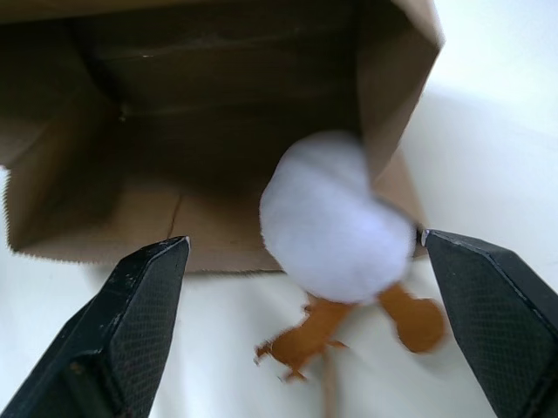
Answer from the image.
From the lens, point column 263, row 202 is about 14.4 centimetres away.
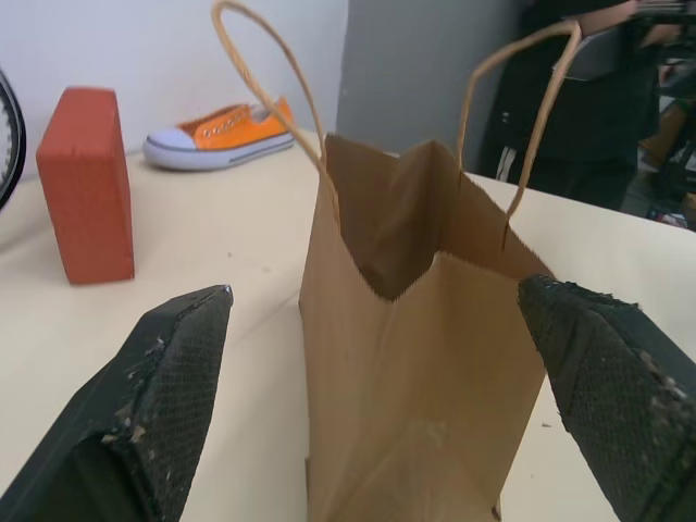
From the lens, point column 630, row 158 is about 92.2 centimetres away.
